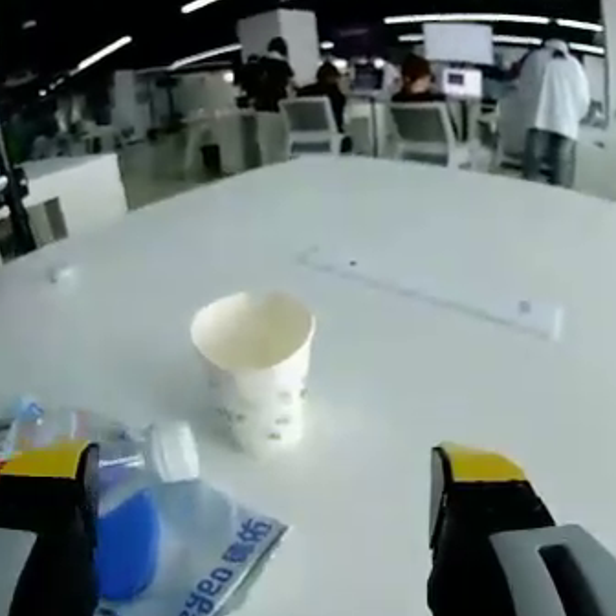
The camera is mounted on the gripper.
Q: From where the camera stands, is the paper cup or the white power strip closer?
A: The paper cup
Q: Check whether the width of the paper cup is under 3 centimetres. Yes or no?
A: No
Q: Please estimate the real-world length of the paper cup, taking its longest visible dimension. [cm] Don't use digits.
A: Ten centimetres
